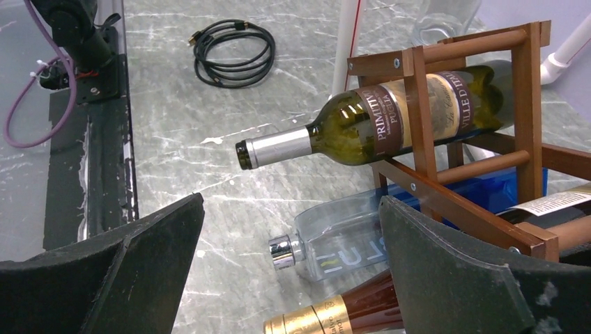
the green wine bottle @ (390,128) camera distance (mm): 268
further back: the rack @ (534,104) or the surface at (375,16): surface at (375,16)
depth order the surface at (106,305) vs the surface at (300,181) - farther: surface at (300,181)
